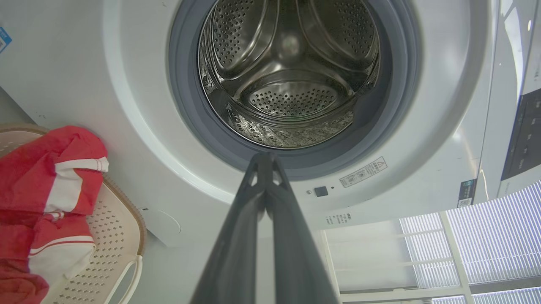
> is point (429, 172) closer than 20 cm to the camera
No.
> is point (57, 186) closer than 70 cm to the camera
Yes.
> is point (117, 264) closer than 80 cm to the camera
Yes.
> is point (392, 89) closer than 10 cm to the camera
No.
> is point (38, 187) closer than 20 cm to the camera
No.
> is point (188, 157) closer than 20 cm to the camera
No.
